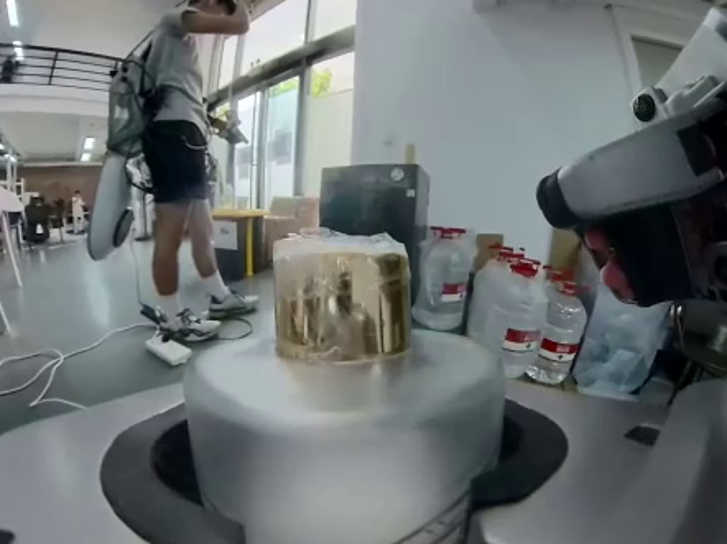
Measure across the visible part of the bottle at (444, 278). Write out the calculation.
Real size ≈ 25.1 cm
Edges: (421, 274), (468, 283)
Apparent size = √((468 - 421)² + (283 - 274)²) = 48 px
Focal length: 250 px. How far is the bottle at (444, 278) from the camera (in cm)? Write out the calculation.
Depth = focal length · real size / apparent size = 250 · 25.1 / 48 = 130.7 cm
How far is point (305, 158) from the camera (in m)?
3.018
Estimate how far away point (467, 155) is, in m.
1.727
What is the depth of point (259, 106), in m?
3.270
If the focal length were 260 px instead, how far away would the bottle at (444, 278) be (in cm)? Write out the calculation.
Depth = focal length · real size / apparent size = 260 · 25.1 / 48 = 136.0 cm
